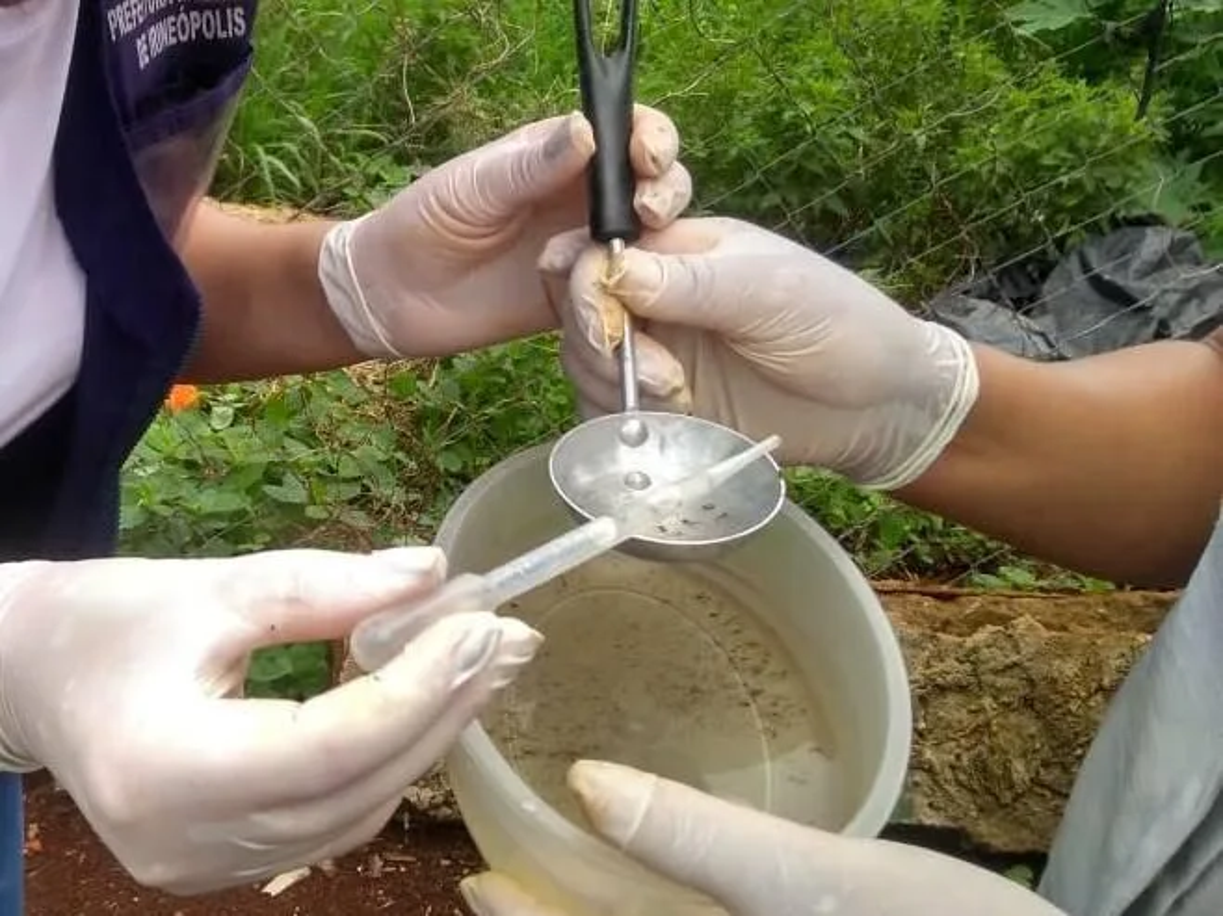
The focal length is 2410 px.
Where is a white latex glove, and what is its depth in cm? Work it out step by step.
Position in the image: (766, 346)
Edge pixels: (539, 264), (967, 413)
Size in pixels = √((967 − 539)² + (413 − 264)²) = 453 px
Actual size ≈ 17.0 cm
Distance = focal length × actual size / size in pixels = 2410 × 17.0 / 453 = 90.4 cm
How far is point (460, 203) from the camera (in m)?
0.917
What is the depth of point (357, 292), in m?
0.958
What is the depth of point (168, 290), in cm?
83.1
